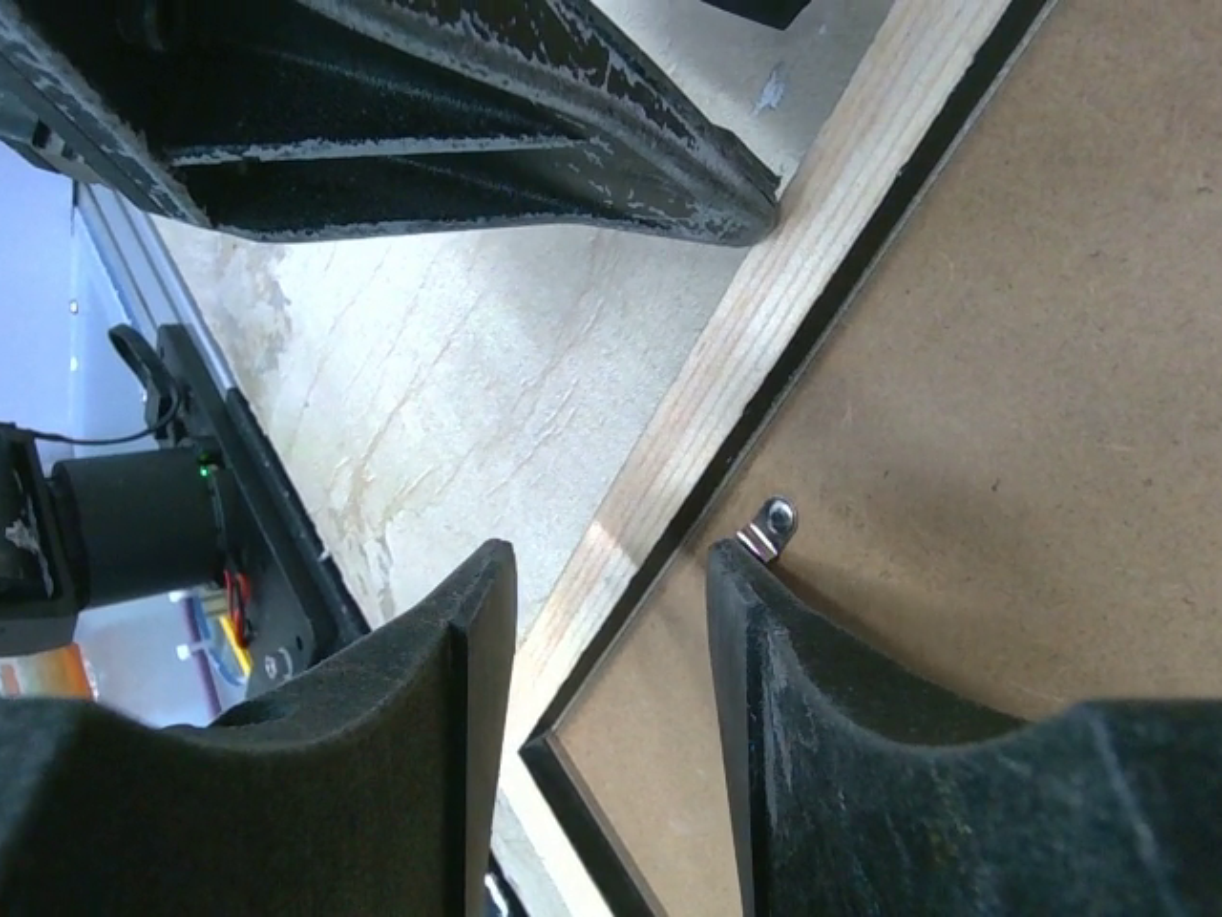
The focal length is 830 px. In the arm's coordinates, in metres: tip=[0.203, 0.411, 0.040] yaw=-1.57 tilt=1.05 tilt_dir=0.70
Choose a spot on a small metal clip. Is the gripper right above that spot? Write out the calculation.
Small metal clip: at (764, 535)
Going straight down, the gripper lands at: (651, 548)
Error right in the image ~ 0.020 m
Error up in the image ~ 0.005 m
Image right, in the arm's axes = (cos(yaw), sin(yaw)) = (cos(-1.57), sin(-1.57)) = (0.001, -1.000)
Image up, in the arm's axes = (-sin(yaw), cos(yaw)) = (1.000, 0.001)
Move = error right * image right + error up * image up = 0.020 * (0.001, -1.000) + 0.005 * (1.000, 0.001) = (0.005, -0.020) m
Target = tip + move = (0.203, 0.411) + (0.005, -0.020) = (0.208, 0.391) m
Distance to move = sqrt(0.005**2 + (-0.020)**2) = 0.021 m
Lined up (within 0.02 m)? 0.021 >= 0.02, so no
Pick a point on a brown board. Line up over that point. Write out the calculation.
Brown board: at (1085, 447)
Going straight down, the gripper lands at: (651, 548)
Error right in the image ~ 0.071 m
Error up in the image ~ 0.025 m
Image right, in the arm's axes = (cos(yaw), sin(yaw)) = (cos(-1.57), sin(-1.57)) = (0.001, -1.000)
Image up, in the arm's axes = (-sin(yaw), cos(yaw)) = (1.000, 0.001)
Move = error right * image right + error up * image up = 0.071 * (0.001, -1.000) + 0.025 * (1.000, 0.001) = (0.025, -0.071) m
Target = tip + move = (0.203, 0.411) + (0.025, -0.071) = (0.228, 0.340) m
Distance to move = sqrt(0.025**2 + (-0.071)**2) = 0.075 m
Lined up before moving (within 0.02 m)? 0.075 >= 0.02, so no
